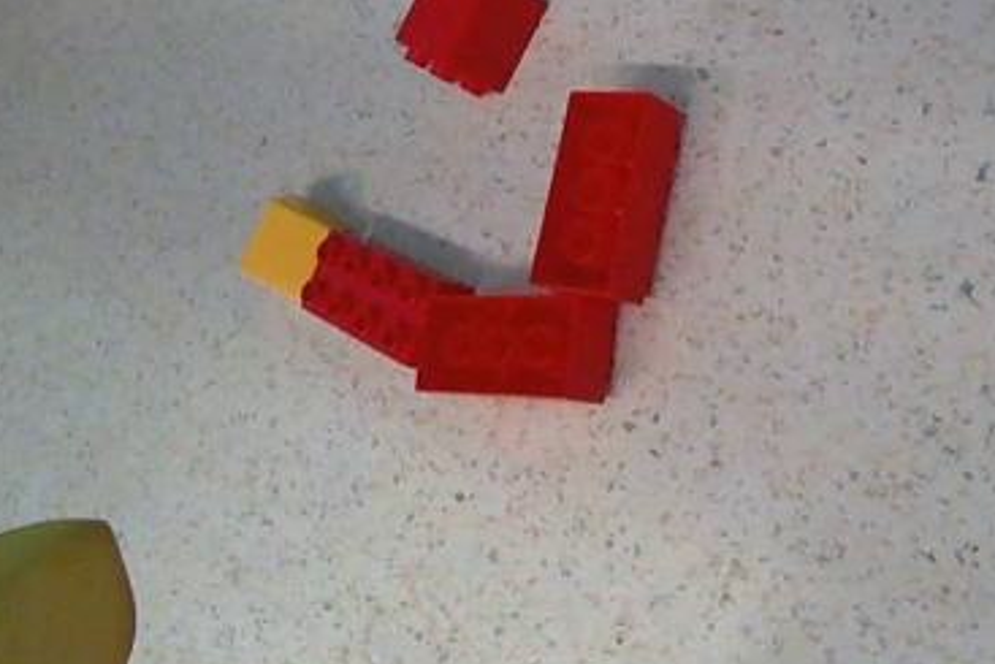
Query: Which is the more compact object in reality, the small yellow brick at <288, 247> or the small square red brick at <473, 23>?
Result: The small yellow brick.
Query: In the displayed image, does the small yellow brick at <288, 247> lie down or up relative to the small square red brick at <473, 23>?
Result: Down.
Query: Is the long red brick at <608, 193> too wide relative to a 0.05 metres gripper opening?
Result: No.
